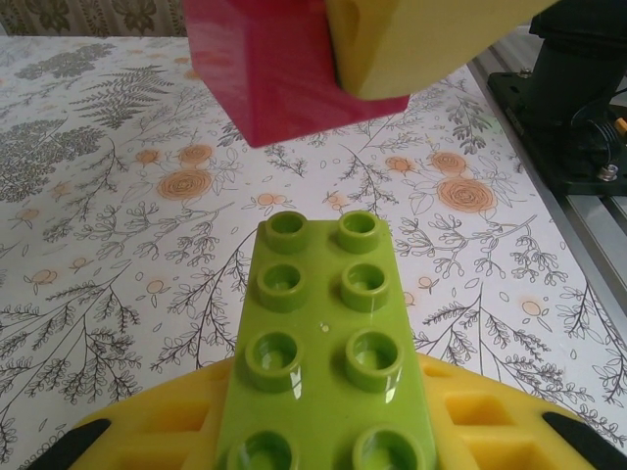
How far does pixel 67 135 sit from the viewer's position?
338 millimetres

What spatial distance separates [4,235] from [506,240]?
31.9cm

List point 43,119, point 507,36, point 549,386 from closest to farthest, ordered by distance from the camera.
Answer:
point 549,386 → point 43,119 → point 507,36

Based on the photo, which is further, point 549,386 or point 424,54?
point 549,386

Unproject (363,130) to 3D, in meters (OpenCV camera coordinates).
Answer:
(0.041, -0.092, 0.333)

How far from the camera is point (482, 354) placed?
0.179m

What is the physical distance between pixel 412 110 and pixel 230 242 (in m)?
0.227

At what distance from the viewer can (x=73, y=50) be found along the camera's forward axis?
0.502m

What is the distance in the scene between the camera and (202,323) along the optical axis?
19.4 centimetres

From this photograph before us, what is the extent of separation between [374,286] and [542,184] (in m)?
0.255

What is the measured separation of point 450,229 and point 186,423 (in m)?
0.206

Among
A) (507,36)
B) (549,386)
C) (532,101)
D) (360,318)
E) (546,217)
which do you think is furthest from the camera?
(507,36)

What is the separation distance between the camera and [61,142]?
1.081ft

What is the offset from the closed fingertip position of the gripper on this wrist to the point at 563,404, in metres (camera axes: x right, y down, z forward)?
(0.104, 0.038, 0.068)

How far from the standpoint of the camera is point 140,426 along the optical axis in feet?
0.209

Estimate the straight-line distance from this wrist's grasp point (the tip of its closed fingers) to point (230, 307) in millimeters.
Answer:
117

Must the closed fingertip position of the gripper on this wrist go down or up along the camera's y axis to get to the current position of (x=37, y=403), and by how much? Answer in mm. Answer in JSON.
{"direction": "down", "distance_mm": 39}

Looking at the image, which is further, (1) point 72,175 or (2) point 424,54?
(1) point 72,175

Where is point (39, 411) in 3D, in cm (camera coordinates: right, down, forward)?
(-12.0, 7.6, 16.3)

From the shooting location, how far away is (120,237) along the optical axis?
24.1cm

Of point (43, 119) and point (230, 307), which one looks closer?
point (230, 307)

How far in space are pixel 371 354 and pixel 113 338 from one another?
0.169 metres

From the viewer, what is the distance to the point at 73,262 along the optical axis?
225 millimetres

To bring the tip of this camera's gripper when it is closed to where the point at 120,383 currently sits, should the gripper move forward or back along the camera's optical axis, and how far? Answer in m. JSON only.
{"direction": "forward", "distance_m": 0.078}

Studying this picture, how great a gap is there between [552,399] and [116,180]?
0.303 m

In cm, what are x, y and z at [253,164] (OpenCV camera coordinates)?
(-5.0, -5.6, 29.9)

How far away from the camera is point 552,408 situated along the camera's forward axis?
0.064m
